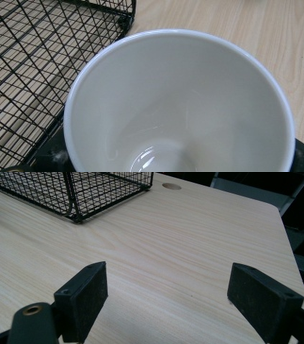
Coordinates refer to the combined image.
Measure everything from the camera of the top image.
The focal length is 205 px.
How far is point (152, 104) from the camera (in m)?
0.10
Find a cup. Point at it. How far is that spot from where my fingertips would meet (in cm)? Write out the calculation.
Where the fingertips would meet: at (166, 127), depth ≈ 11.4 cm
Cup: at (175, 128), depth ≈ 11.5 cm
Ahead = object depth - fingertip depth = 11.5 - 11.4 = 0.1 cm
Right of the fingertips ≈ 0.5 cm
Down from the fingertips ≈ 0.1 cm
Total distance = √(ahead² + right² + down²) = √(0.1² + 0.5² + 0.1²) = 0.5 cm
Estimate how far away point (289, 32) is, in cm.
23.4
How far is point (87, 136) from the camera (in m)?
0.07
